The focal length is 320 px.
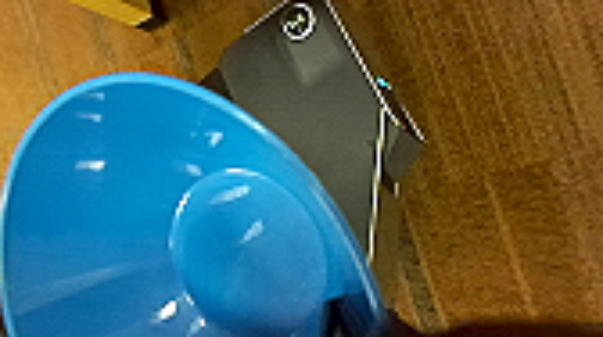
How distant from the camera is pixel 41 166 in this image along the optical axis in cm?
14.4

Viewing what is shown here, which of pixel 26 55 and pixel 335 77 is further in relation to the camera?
pixel 26 55

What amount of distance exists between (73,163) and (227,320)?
11.0cm

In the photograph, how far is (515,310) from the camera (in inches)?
28.66

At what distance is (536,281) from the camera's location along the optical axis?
705 mm

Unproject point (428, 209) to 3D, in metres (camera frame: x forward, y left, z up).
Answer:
(0.766, -0.302, -0.098)

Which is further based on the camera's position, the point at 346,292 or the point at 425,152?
the point at 425,152

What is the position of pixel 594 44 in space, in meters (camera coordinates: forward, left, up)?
(0.619, -0.561, 0.237)

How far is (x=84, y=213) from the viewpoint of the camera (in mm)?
164

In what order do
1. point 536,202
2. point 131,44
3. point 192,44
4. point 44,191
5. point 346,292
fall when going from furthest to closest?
point 131,44, point 192,44, point 536,202, point 44,191, point 346,292

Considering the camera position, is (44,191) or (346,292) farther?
(44,191)

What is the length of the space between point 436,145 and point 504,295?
374 millimetres

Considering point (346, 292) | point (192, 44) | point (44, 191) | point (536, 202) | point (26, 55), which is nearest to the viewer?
point (346, 292)

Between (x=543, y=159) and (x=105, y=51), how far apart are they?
4.177 feet

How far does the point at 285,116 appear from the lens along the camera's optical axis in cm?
54.1

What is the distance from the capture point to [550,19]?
2.096 ft

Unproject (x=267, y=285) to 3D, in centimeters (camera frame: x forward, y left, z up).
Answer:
(16.2, 1.7, -5.8)

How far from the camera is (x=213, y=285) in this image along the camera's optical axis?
178mm

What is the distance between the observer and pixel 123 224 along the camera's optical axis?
0.580 feet

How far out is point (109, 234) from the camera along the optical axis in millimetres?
174

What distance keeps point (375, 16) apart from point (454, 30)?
177mm

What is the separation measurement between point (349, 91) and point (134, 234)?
15.33 inches

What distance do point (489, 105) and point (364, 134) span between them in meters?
0.380
